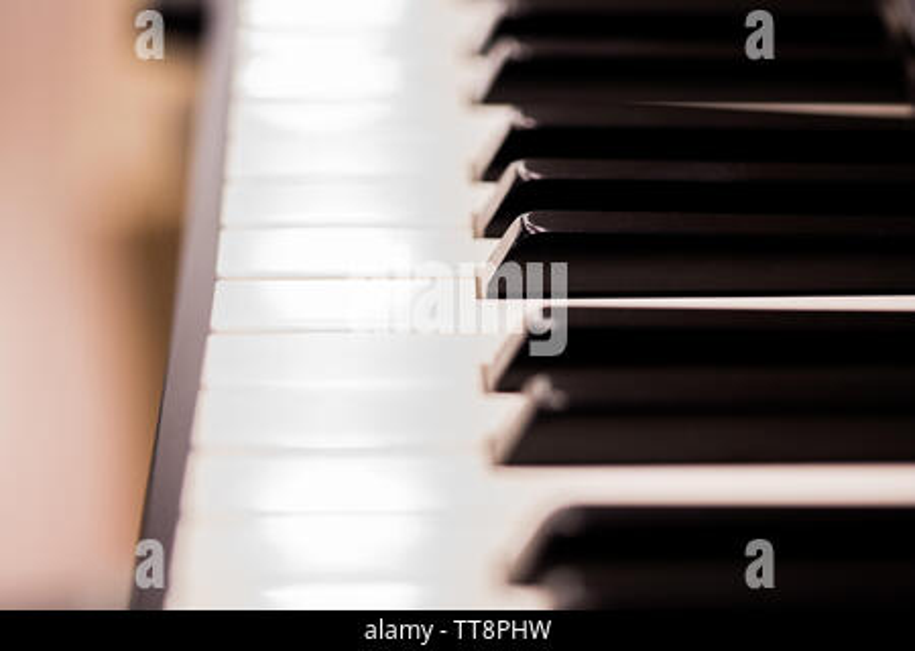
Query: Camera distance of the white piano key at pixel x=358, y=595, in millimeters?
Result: 241 mm
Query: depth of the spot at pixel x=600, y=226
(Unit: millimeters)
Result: 280 mm
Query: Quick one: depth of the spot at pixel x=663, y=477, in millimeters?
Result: 249 mm
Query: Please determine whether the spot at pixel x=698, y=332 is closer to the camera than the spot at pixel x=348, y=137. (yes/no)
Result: yes
